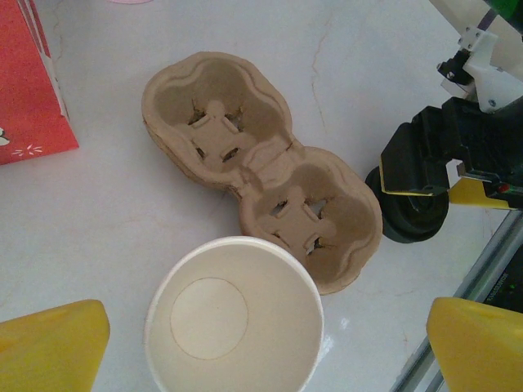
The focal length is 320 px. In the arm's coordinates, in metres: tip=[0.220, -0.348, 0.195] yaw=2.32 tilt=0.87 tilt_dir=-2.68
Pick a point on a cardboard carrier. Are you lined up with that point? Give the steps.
Cardboard carrier: pixel (261, 184)
Spot straight below the gripper: (196, 319)
Error right in the image ≈ 0.035 m
Error up in the image ≈ 0.095 m
Image right, in the arm's axes = (cos(yaw), sin(yaw)) = (cos(2.32), sin(2.32)) = (-0.681, 0.732)
Image up, in the arm's axes = (-sin(yaw), cos(yaw)) = (-0.732, -0.681)
Move = error right × image right + error up × image up = 0.035 × (-0.681, 0.732) + 0.095 × (-0.732, -0.681) = (-0.093, -0.039) m
New position = tip + move = (0.220, -0.348) + (-0.093, -0.039) = (0.127, -0.387) m
Length of the move = √((-0.093)² + (-0.039)²) = 0.101 m
Lined up (within 0.02 m)? 0.101 ≥ 0.02, so no
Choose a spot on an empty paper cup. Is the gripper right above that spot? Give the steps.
Empty paper cup: pixel (234, 314)
Spot straight below the gripper: (196, 319)
Error right in the image ≈ 0.030 m
Error up in the image ≈ 0.004 m
Image right, in the arm's axes = (cos(yaw), sin(yaw)) = (cos(2.32), sin(2.32)) = (-0.681, 0.732)
Image up, in the arm's axes = (-sin(yaw), cos(yaw)) = (-0.732, -0.681)
Move = error right × image right + error up × image up = 0.030 × (-0.681, 0.732) + 0.004 × (-0.732, -0.681) = (-0.023, 0.019) m
New position = tip + move = (0.220, -0.348) + (-0.023, 0.019) = (0.197, -0.329) m
Length of the move = √((-0.023)² + 0.019²) = 0.030 m
Lined up (within 0.02 m)? 0.030 ≥ 0.02, so no
